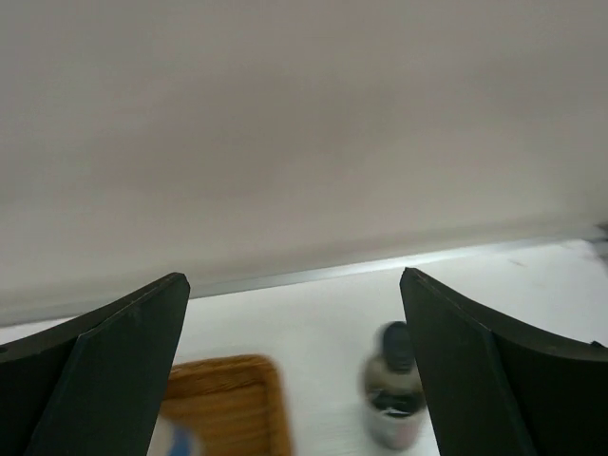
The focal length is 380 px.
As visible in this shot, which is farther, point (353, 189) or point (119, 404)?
point (353, 189)

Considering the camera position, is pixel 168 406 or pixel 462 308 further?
pixel 168 406

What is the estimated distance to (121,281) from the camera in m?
0.610

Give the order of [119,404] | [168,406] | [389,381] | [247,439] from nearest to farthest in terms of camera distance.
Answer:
[119,404]
[389,381]
[247,439]
[168,406]

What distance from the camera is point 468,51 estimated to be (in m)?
0.340

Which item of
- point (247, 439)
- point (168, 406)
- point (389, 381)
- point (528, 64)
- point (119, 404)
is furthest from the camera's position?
point (168, 406)

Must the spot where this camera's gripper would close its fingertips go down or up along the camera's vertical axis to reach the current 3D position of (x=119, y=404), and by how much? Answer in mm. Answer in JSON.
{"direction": "down", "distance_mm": 25}

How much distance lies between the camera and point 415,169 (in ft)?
1.498

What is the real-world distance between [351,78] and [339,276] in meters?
0.311

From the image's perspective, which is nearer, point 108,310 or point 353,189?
point 108,310

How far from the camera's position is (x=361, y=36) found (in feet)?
1.059

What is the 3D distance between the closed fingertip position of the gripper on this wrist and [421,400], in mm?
222

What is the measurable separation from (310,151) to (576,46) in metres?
0.271

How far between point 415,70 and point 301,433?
1.387 ft

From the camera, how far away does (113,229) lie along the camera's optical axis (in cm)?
50.9

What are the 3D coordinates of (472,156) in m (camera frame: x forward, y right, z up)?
(0.444, 0.199, 0.090)

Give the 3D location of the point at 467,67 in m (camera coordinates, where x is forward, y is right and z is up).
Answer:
(0.352, 0.154, 0.155)

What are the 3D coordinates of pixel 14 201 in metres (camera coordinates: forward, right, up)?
(0.454, -0.358, 0.036)

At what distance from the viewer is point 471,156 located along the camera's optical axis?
17.46 inches

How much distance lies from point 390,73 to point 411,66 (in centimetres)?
2.0

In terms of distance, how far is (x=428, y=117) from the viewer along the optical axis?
0.395m

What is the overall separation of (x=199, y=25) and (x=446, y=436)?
330 mm

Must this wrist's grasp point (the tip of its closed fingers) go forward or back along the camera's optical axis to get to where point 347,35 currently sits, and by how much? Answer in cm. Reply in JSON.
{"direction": "forward", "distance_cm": 17.2}

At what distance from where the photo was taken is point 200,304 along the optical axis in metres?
0.587

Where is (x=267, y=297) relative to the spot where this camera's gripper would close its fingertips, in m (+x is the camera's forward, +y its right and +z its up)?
(0.426, -0.054, -0.083)

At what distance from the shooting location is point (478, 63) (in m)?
0.350

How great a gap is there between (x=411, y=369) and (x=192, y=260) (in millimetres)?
398
